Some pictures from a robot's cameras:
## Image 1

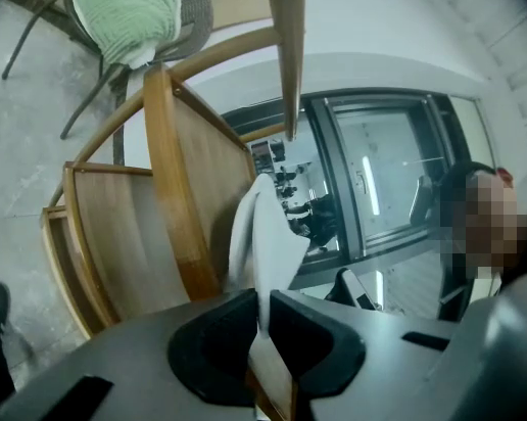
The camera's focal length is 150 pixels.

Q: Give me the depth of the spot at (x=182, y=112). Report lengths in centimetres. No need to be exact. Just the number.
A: 13
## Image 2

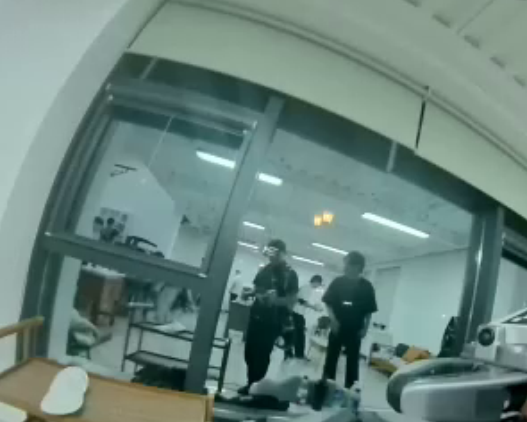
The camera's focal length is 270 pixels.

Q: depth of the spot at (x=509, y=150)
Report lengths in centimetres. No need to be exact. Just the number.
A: 154
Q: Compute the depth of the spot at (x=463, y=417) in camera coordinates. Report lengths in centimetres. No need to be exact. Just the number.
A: 10
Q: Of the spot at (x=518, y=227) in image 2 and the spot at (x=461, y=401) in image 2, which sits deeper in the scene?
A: spot at (x=518, y=227) in image 2
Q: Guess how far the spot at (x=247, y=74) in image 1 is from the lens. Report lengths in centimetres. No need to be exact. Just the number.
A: 49
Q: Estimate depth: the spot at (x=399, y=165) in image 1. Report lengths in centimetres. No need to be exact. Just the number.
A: 83
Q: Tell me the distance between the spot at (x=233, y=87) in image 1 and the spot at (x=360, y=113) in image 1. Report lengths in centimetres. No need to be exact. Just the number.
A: 77
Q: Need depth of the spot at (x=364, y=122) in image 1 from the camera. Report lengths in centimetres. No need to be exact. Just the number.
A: 85
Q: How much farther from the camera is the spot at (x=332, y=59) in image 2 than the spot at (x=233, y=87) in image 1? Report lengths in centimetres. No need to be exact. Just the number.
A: 103
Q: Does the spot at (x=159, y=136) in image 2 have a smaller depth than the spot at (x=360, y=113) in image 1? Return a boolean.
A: false
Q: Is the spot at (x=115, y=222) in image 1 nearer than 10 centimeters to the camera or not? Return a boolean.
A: false
